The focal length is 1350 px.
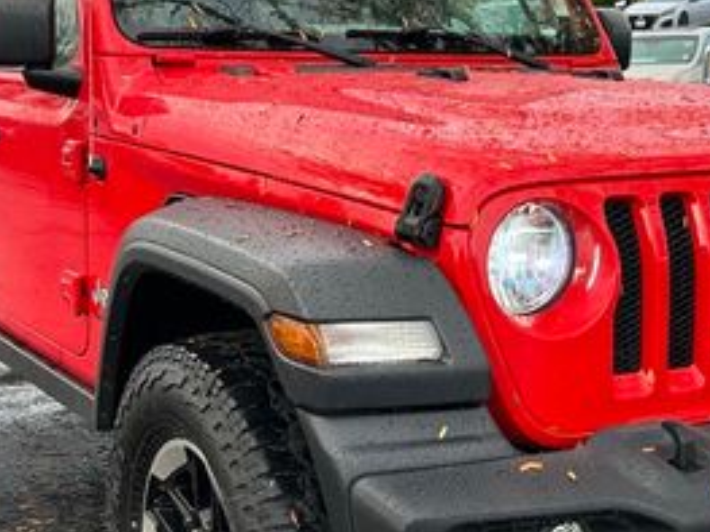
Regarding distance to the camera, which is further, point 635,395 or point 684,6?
point 684,6

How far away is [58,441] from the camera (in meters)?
5.22

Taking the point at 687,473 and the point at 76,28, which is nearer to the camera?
the point at 687,473

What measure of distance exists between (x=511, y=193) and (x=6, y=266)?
231 cm

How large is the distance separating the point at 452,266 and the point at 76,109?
1579 millimetres

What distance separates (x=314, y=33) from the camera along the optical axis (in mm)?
3729

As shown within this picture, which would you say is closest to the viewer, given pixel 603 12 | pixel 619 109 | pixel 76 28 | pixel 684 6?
pixel 619 109

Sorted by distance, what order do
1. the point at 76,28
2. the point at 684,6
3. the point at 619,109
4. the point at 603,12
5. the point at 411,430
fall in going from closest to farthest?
the point at 411,430
the point at 619,109
the point at 76,28
the point at 603,12
the point at 684,6

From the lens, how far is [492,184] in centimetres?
237

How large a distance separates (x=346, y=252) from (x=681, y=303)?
64cm

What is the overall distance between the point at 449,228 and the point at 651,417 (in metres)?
0.53

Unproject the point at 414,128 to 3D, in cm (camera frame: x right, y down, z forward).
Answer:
(12, -28, 271)

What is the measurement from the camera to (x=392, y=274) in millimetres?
2392

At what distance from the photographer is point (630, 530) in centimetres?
226

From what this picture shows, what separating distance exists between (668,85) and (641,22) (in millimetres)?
30433

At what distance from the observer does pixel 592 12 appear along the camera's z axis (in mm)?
4473

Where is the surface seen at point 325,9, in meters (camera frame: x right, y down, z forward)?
(-0.08, -0.73, 3.81)

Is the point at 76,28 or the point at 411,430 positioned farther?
the point at 76,28

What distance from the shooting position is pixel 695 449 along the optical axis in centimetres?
232

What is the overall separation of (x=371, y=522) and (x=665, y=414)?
0.65 m

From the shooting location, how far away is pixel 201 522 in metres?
2.81

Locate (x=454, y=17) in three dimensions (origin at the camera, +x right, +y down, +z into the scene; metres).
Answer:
(0.30, -0.75, 4.02)

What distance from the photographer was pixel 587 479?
2.26 m
